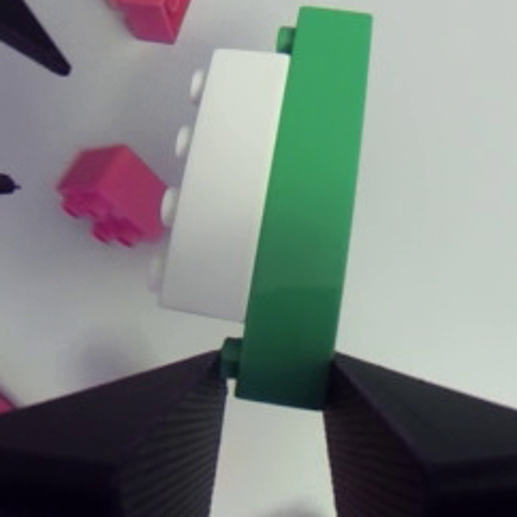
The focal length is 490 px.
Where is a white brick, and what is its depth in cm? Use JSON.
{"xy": [225, 176], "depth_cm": 12.1}
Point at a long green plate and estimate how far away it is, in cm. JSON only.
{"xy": [310, 195], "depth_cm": 11.9}
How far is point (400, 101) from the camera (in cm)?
20.5
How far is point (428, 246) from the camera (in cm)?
19.4
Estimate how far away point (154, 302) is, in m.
0.187
